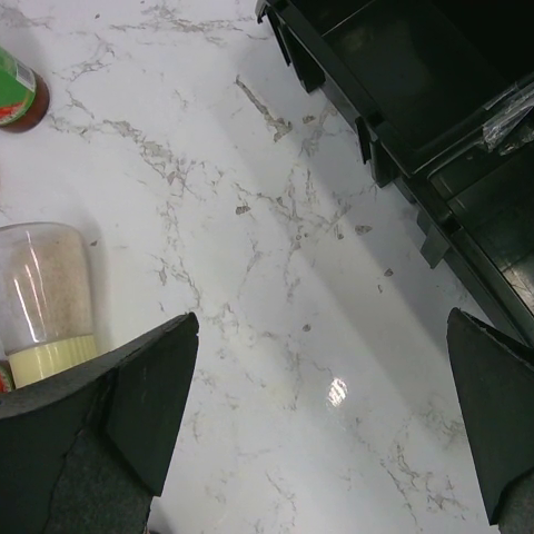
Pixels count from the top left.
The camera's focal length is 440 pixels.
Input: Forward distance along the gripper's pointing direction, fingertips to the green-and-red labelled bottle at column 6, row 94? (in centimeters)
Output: About 21.1 cm along the axis.
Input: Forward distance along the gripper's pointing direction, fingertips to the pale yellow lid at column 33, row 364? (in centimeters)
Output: About 4.1 cm along the axis.
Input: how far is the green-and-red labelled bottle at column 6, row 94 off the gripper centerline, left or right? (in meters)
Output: Approximately 0.225 m left.
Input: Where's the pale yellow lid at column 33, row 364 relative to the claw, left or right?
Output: My answer: left.
